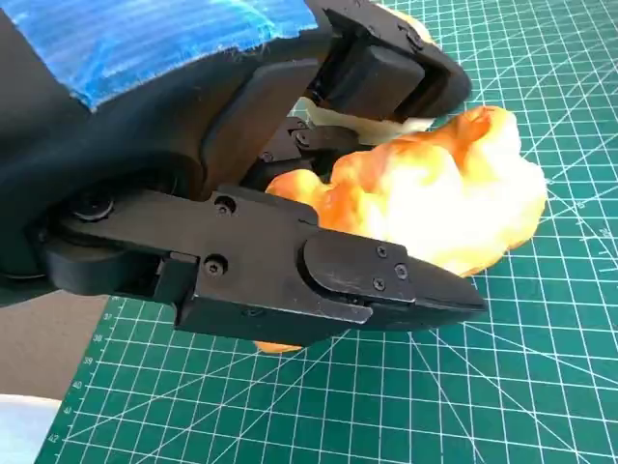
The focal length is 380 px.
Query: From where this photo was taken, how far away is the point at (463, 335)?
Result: 22.6 centimeters
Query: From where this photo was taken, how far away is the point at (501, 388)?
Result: 20.7 centimeters
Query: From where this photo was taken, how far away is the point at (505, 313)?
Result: 22.6 centimeters
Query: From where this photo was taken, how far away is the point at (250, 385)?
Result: 24.3 centimeters
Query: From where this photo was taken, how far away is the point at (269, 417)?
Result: 23.0 centimeters
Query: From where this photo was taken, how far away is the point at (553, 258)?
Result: 23.8 centimeters
